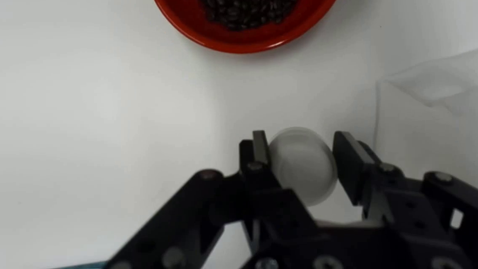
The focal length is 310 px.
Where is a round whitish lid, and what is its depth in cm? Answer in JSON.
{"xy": [304, 168], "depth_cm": 15.5}
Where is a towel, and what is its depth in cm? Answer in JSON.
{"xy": [441, 133], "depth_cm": 23.4}
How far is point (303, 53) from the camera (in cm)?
28.9
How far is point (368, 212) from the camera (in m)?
0.128
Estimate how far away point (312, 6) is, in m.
0.261
